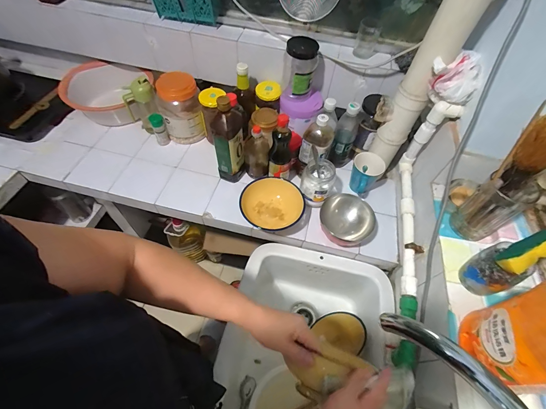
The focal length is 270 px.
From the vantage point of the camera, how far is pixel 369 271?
744 mm

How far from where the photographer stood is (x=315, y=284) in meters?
0.87

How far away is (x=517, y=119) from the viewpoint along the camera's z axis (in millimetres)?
494

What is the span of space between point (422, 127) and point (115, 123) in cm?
96.8

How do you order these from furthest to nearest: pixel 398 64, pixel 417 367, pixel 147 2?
pixel 147 2 → pixel 398 64 → pixel 417 367

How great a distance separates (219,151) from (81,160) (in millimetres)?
493

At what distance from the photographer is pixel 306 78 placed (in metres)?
0.74

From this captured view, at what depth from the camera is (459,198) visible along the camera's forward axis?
0.60 m

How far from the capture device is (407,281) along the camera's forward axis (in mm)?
567

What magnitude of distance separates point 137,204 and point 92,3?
667mm

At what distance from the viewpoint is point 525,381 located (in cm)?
33.7

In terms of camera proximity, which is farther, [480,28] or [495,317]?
[480,28]

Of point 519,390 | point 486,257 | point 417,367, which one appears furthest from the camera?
point 417,367

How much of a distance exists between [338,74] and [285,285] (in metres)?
0.68

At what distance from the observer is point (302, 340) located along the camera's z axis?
1.281 feet

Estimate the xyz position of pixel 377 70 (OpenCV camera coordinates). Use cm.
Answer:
(29.2, -37.7, 75.1)

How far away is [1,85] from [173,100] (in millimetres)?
641

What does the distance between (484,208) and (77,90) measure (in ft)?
4.26

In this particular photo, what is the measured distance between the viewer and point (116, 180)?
0.86 m

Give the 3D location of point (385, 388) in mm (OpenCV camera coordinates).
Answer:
(158, 261, 378)

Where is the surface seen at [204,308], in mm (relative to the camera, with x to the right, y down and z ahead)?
(-98, 149, 383)

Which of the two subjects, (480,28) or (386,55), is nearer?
(480,28)

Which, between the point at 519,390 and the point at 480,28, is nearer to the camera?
the point at 519,390
